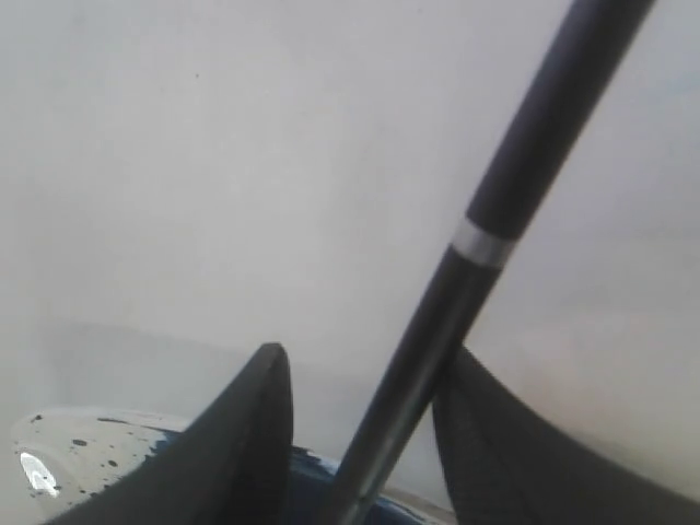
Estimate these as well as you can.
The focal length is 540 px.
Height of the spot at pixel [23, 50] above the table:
0.0cm
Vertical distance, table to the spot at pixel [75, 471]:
1.5cm
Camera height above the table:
12.0cm
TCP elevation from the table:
2.9cm
